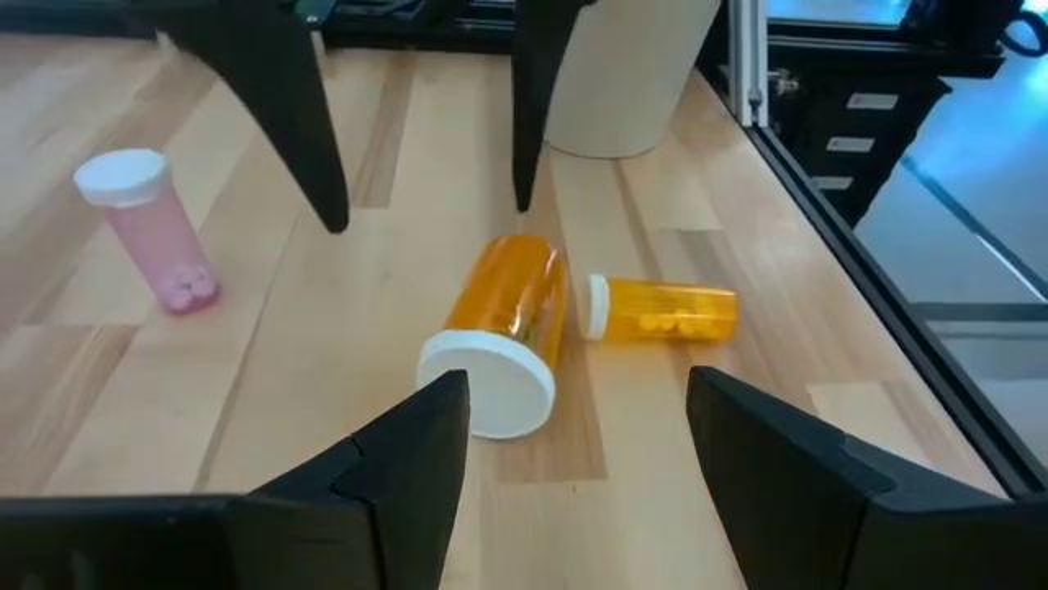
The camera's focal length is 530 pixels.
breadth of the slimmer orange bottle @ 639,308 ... 0.02 m
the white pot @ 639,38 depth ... 0.27 m
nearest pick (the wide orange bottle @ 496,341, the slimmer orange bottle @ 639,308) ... the wide orange bottle
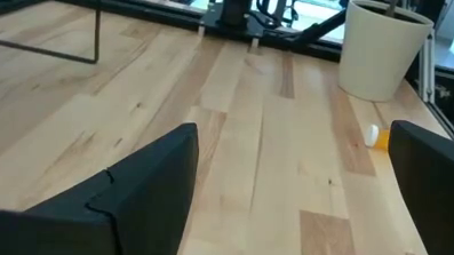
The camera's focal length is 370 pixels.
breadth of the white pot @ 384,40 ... 0.11 m
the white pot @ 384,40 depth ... 0.55 m
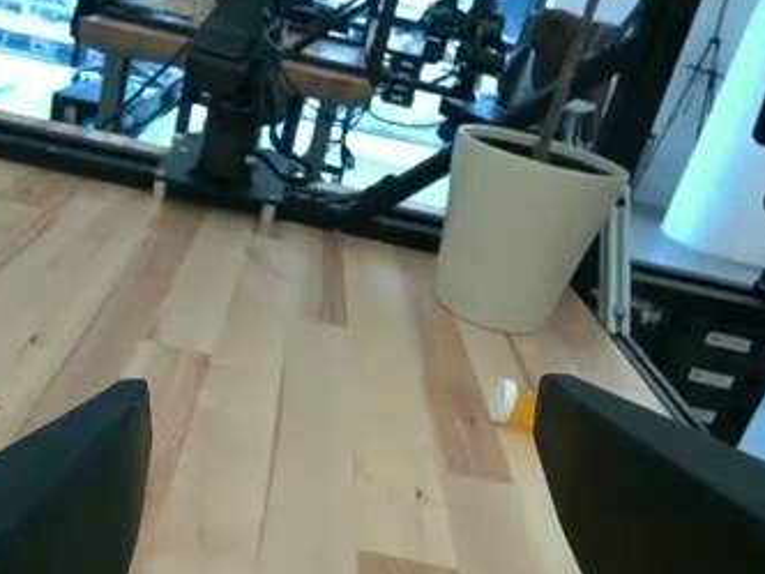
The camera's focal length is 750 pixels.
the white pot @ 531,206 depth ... 0.55 m
